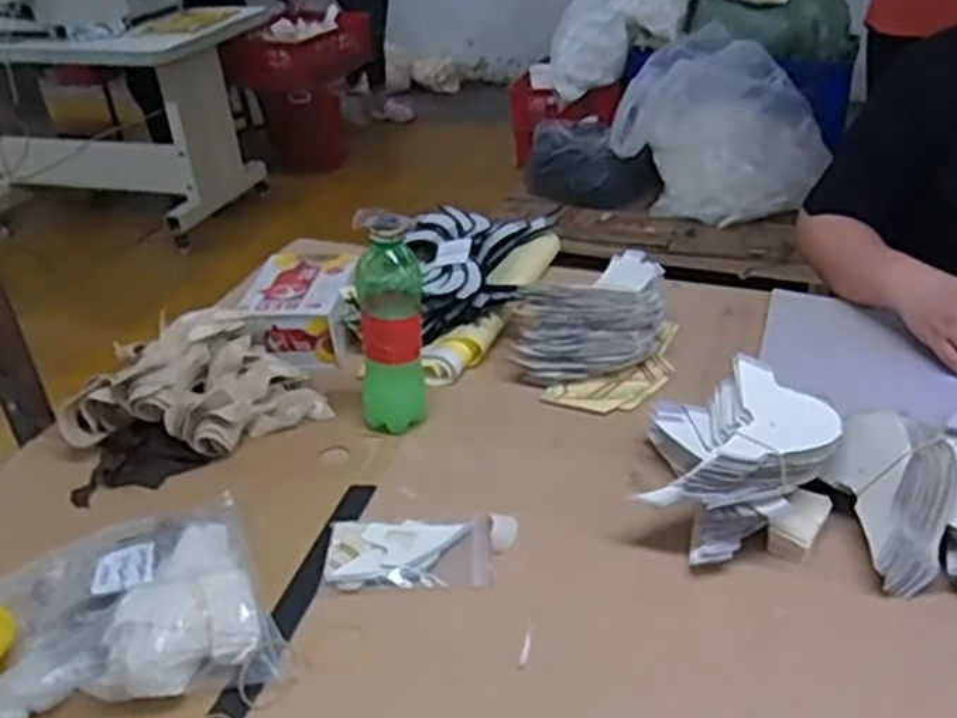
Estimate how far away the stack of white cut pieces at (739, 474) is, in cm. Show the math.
Opposite edges: (688, 563), (842, 421)
Real size ≈ 17.4 cm
Apparent size = √((842 − 688)² + (563 − 421)²) = 209 px
Focal length ≈ 900 px
Distance = focal length × real size ÷ apparent size = 900 × 17.4 ÷ 209 = 74.9 cm
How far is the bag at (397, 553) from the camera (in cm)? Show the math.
Opposite edges: (326, 558), (491, 552)
Real size ≈ 13.0 cm
Apparent size = √((491 − 326)² + (558 − 552)²) = 165 px
Distance = focal length × real size ÷ apparent size = 900 × 13.0 ÷ 165 = 70.9 cm
